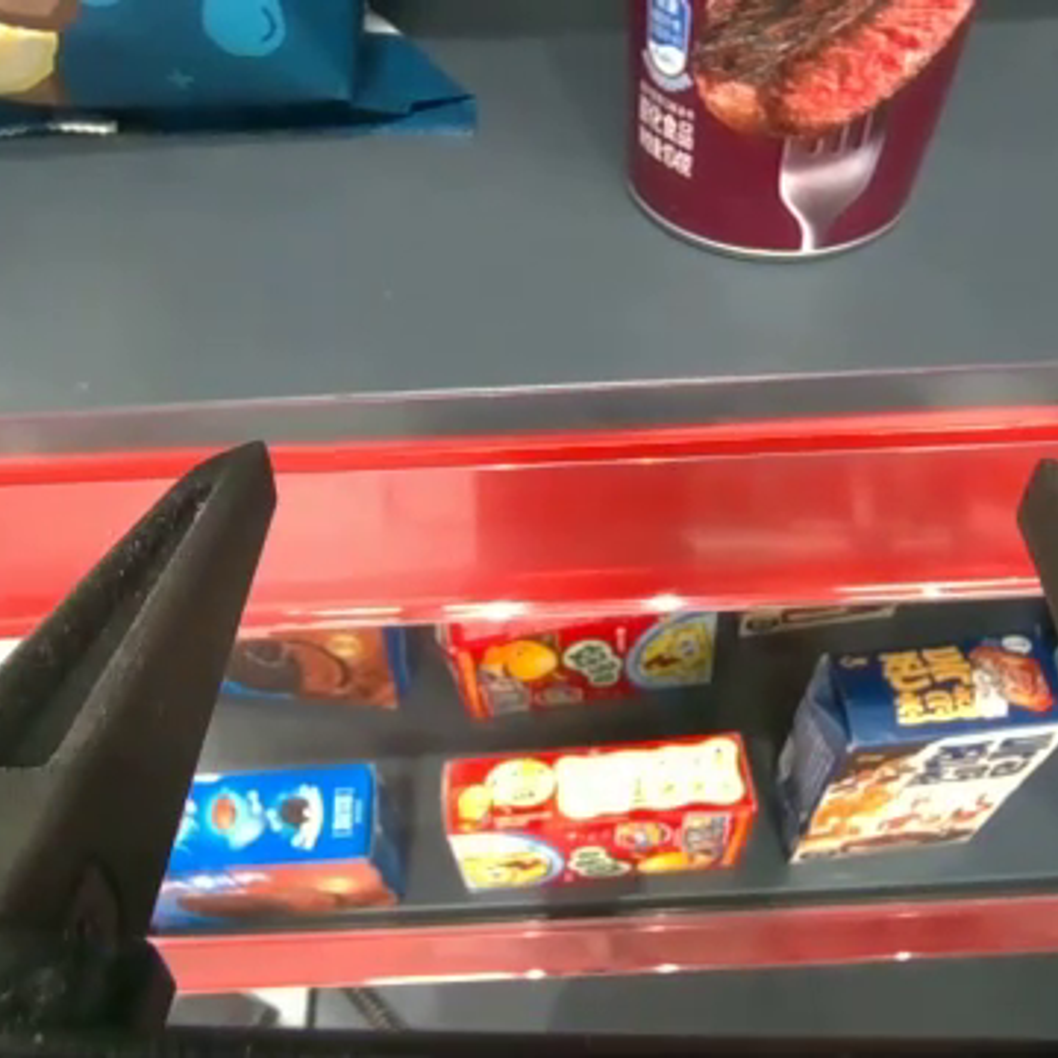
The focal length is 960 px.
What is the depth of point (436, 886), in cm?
49.4
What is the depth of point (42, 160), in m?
0.235
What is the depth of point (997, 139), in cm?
23.6
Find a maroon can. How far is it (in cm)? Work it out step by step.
Location: (789, 86)
Edges: (633, 129), (933, 129)
Size in pixels = 933 - 633 = 300 px
True size ~ 6.1 cm
Distance = focal length * true size / size in pixels = 960 * 6.1 / 300 = 19.5 cm
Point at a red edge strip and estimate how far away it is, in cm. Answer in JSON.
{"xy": [677, 941], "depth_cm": 49.7}
